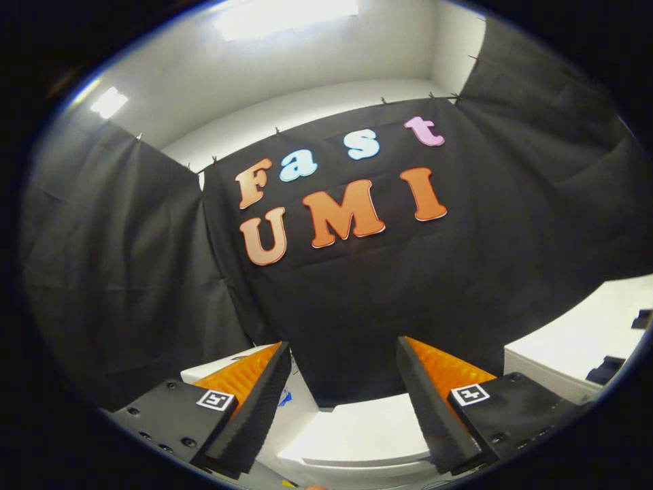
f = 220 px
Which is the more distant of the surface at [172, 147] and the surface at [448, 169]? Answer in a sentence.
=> The more distant is the surface at [172, 147].
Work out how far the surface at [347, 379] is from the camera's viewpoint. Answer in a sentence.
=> The depth is 1.14 m.
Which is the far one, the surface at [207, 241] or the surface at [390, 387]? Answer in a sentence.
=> The more distant is the surface at [207, 241].
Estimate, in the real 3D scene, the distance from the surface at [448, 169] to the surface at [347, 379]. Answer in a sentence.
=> My estimate is 1.61 m.
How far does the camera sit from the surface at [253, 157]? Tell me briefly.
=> About 1.62 m from the camera.
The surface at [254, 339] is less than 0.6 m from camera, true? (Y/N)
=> N.
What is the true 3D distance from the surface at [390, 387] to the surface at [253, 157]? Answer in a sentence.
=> I'd say 2.13 m.
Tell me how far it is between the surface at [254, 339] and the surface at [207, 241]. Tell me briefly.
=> Roughly 0.91 m in a straight line.
